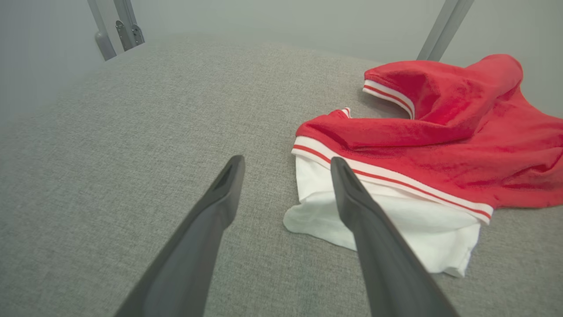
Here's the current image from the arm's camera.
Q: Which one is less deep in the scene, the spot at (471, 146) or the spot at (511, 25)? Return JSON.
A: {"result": "spot at (471, 146)"}
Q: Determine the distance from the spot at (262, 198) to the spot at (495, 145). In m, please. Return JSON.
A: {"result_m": 0.210}
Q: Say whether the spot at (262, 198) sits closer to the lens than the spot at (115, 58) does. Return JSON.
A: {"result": true}
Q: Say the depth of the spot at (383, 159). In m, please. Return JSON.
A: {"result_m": 0.185}
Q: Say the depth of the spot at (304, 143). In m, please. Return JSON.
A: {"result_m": 0.174}
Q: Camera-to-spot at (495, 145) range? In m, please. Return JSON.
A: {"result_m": 0.184}
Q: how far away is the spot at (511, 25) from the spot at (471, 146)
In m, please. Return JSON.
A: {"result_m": 0.669}
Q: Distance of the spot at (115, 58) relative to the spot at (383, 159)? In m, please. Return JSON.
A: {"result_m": 0.391}
